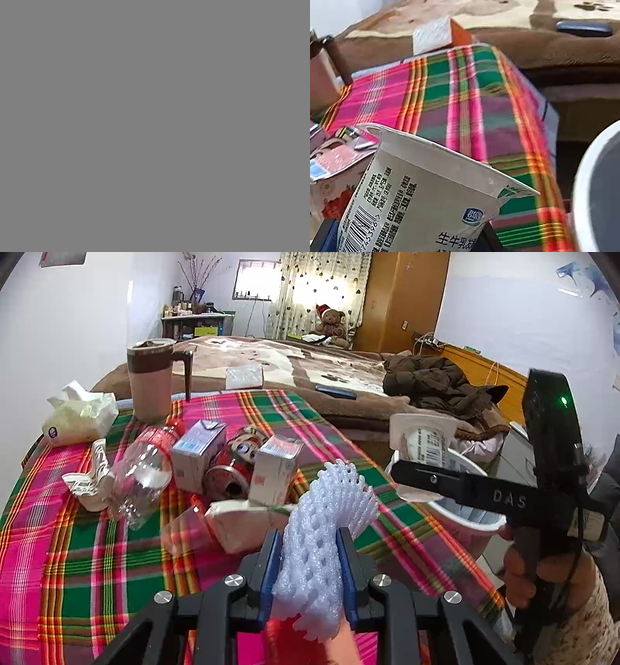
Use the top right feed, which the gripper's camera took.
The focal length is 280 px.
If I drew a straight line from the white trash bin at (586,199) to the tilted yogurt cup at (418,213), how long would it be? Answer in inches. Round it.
6 in or so.
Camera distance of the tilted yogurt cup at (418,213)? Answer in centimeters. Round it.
Close to 8 cm.
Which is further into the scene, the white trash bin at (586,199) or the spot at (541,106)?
The spot at (541,106) is deeper.
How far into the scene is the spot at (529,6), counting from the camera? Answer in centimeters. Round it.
86 cm from the camera.
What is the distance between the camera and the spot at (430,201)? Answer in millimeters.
Close to 82 mm.
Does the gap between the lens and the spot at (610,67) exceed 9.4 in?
Yep
